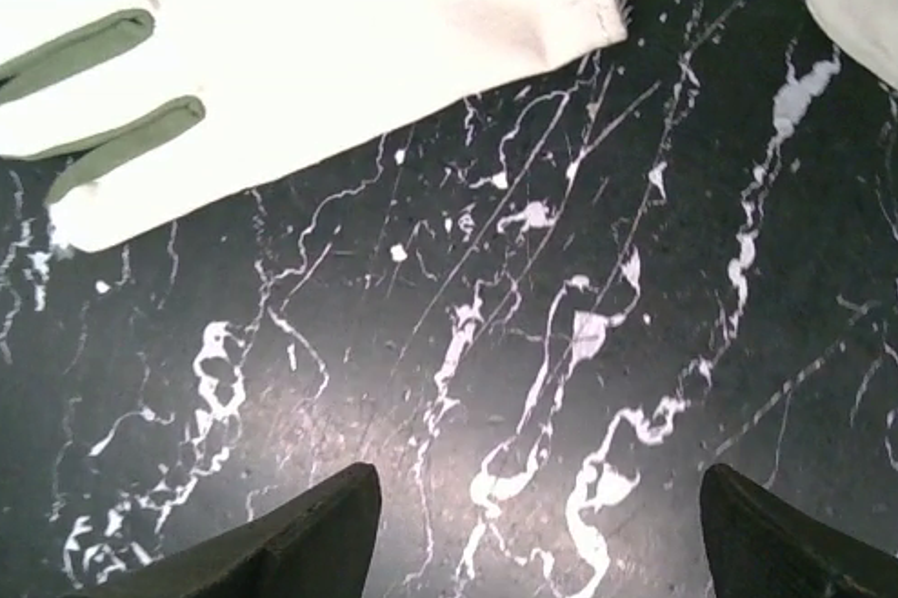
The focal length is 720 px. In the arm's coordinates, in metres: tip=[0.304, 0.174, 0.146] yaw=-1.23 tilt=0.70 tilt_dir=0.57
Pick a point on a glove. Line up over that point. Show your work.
Glove: at (206, 68)
Where the gripper would land: (609, 373)
Offset right in the image ≈ -0.152 m
Offset up in the image ≈ 0.114 m
Image right, in the arm's axes = (cos(yaw), sin(yaw)) = (cos(-1.23), sin(-1.23)) = (0.334, -0.942)
Image up, in the arm's axes = (-sin(yaw), cos(yaw)) = (0.942, 0.334)
Move = offset right × image right + offset up × image up = -0.152 × (0.334, -0.942) + 0.114 × (0.942, 0.334) = (0.057, 0.181) m
New position = tip + move = (0.304, 0.174) + (0.057, 0.181) = (0.361, 0.355) m
Length of the move = √(0.057² + 0.181²) = 0.190 m
Lined up before moving (within 0.02 m)? 0.190 ≥ 0.02, so no
